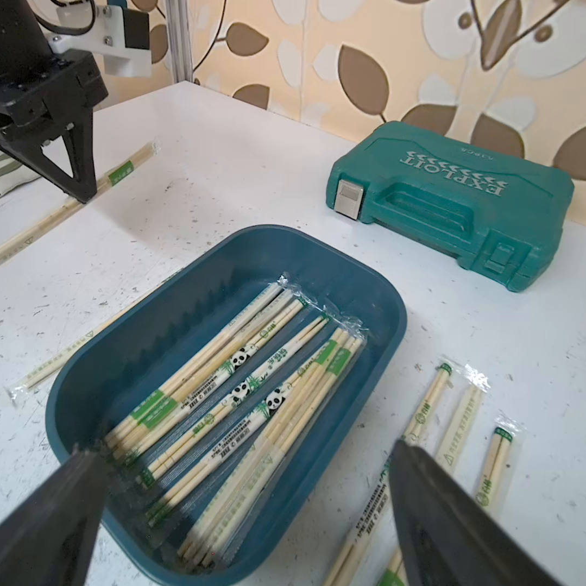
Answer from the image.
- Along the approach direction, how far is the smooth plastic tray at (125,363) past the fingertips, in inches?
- 6.3 inches.
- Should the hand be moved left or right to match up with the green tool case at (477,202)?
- For the green tool case at (477,202), it's right.
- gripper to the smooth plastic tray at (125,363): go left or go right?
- Left, I think.
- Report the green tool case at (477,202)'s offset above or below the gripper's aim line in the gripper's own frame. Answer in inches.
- For the arm to point straight at the green tool case at (477,202), its up/down shift in the tool frame is 1.3 inches down.
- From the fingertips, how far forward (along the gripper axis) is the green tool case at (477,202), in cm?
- Estimated 33.3 centimetres.
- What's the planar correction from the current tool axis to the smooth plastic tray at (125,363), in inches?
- Move the gripper 3.5 inches to the left and 3.9 inches down.
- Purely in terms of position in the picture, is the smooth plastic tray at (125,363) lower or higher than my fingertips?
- The smooth plastic tray at (125,363) is higher in the picture.
